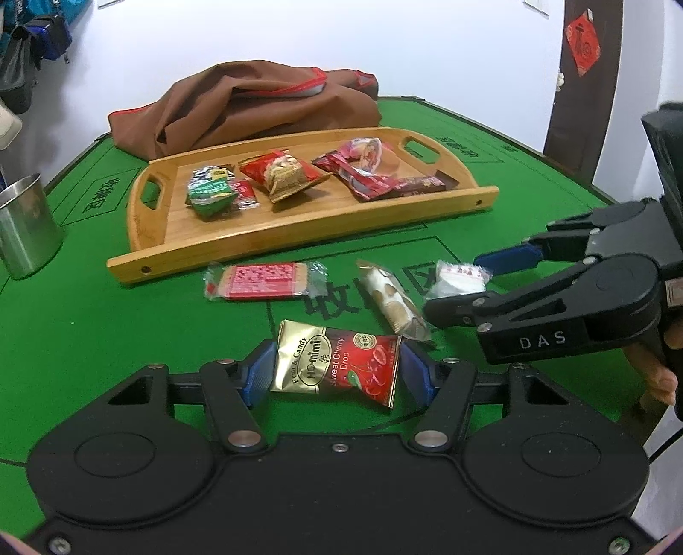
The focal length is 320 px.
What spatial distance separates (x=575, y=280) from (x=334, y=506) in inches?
5.60

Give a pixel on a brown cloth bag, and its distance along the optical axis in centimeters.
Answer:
(255, 106), 39.8 centimeters

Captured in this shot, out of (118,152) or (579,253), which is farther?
(118,152)

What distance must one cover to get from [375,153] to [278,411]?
0.903 feet

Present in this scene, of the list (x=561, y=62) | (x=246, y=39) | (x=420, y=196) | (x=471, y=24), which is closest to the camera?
(x=420, y=196)

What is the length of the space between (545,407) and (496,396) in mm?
30

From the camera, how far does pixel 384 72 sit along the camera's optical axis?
85.4cm

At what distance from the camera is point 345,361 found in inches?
5.75

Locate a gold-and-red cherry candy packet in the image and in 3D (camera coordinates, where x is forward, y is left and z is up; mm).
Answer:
[337,363], at (146, 1, -44)

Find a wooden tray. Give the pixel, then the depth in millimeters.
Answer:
[298, 238], 255 millimeters

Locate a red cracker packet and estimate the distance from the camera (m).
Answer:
[265, 281], 0.220 m

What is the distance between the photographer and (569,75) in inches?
43.72

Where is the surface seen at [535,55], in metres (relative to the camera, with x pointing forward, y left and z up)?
(0.912, -0.820, 0.895)

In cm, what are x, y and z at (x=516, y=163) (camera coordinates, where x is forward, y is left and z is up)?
(48.1, -31.4, 18.8)

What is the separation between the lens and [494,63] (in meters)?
0.91

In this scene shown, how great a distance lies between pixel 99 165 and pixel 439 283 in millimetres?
651

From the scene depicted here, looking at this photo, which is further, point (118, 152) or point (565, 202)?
point (118, 152)

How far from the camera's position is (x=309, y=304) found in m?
0.21

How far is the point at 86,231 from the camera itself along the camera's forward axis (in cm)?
28.8

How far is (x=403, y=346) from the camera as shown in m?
0.13

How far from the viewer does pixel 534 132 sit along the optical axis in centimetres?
115.7
